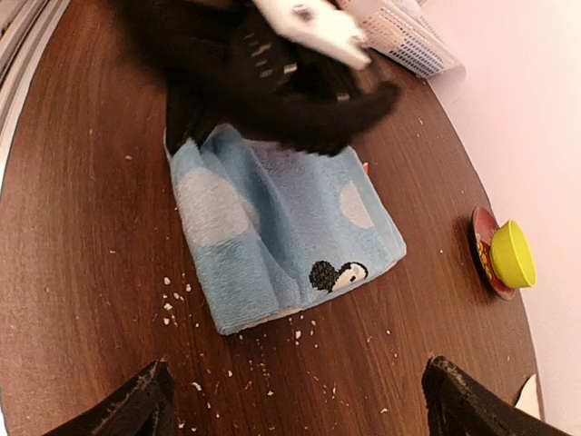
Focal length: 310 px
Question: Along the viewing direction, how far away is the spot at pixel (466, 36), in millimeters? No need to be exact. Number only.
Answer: 558

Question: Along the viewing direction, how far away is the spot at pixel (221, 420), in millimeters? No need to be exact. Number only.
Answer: 143

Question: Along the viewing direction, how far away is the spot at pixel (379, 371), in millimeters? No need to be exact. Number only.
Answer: 218

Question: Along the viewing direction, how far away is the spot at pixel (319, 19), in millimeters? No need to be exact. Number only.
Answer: 82

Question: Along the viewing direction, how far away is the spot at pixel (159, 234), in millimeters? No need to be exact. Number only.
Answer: 172

